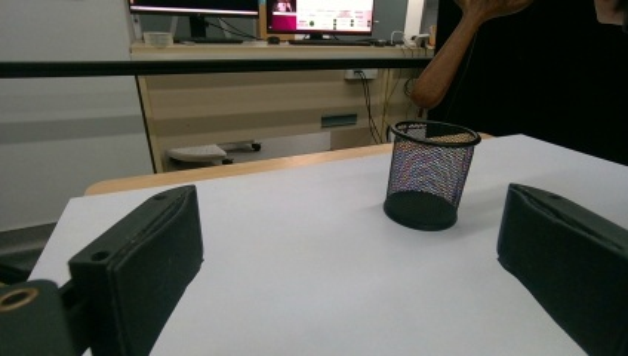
Looking at this photo, what's the depth of the point at (166, 251) in metres?
0.074 m
Estimate how far the point at (166, 251) lies from the point at (499, 169) in the physical scene. Give it in metres.
0.533 m
how far is it the point at (331, 86) to the point at (382, 171)
Give it in metres.
1.154 m
